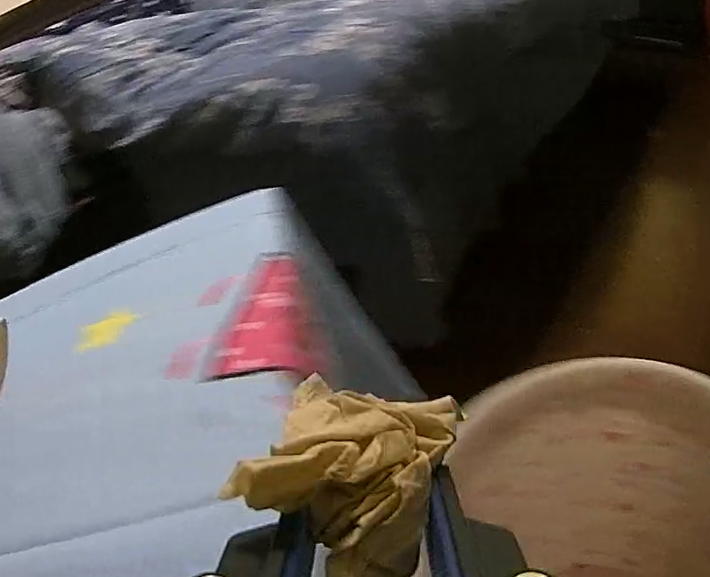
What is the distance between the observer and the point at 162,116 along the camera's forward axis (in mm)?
770

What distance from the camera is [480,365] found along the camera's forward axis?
900mm

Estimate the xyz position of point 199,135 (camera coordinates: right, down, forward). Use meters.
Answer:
(-0.215, -0.215, 0.722)

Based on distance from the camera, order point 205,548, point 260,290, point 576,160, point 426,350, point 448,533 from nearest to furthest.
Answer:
point 448,533, point 205,548, point 260,290, point 426,350, point 576,160

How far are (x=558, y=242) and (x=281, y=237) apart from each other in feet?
2.92

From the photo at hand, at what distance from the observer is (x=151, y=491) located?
21.7 cm

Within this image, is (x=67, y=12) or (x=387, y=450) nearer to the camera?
(x=387, y=450)

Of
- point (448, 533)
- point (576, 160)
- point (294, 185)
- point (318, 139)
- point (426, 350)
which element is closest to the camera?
point (448, 533)

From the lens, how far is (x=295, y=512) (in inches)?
3.89

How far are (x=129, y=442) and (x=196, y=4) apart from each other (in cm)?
245.5

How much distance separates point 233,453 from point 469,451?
0.480 feet

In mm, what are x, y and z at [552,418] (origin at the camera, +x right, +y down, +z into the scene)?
(126, 81, 325)

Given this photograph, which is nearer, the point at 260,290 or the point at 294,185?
the point at 260,290

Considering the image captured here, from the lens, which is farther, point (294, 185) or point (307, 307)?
point (294, 185)

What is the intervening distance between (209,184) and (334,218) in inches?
8.21

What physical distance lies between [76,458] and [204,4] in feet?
7.95

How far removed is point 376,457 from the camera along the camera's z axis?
105 millimetres

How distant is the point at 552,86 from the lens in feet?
3.84

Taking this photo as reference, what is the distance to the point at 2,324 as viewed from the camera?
0.549ft

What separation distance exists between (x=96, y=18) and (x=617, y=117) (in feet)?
6.78

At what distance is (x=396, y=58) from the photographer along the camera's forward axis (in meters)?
0.64

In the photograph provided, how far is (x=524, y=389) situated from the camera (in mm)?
310

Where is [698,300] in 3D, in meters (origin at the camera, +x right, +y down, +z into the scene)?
(0.637, 0.007, 0.875)
